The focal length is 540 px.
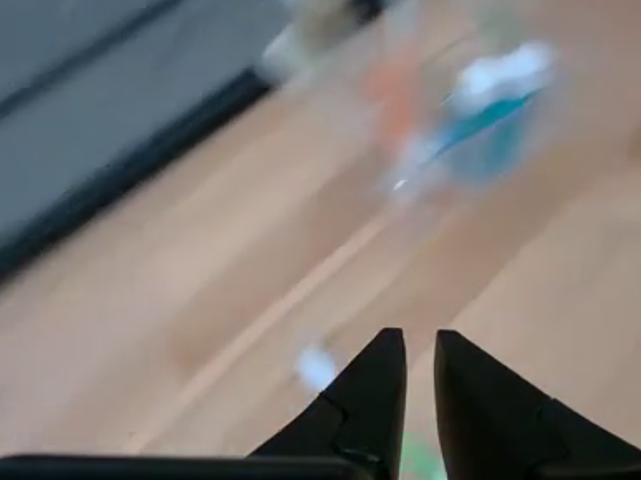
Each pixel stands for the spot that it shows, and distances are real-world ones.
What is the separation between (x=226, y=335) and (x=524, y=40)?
36.1cm

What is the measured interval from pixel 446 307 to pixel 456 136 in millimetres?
148

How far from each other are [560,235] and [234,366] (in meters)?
0.24

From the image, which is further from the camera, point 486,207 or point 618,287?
point 486,207

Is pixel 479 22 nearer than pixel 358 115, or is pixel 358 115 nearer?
pixel 358 115

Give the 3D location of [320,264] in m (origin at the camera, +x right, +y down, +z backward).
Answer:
(0.001, 0.017, -0.380)

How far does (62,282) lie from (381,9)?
0.36 m

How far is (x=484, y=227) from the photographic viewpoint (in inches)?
15.03

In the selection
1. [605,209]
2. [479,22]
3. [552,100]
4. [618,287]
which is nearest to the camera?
[618,287]

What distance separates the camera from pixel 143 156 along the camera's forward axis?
0.42 m

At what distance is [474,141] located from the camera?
42.0 cm

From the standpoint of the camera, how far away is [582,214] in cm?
38.0

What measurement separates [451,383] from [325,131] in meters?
0.37

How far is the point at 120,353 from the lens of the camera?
36.1cm

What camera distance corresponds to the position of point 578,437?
0.06 m

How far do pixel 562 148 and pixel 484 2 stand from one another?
178 mm

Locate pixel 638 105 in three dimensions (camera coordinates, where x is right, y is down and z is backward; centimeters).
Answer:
(26.4, -11.2, -42.5)

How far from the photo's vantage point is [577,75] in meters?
0.45

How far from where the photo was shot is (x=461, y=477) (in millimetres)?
81

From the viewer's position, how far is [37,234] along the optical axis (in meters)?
0.40

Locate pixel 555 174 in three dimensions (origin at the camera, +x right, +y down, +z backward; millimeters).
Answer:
(180, -50, -398)

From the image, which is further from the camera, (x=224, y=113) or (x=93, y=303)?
(x=224, y=113)

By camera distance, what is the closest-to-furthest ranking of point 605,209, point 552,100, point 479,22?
point 605,209 → point 552,100 → point 479,22
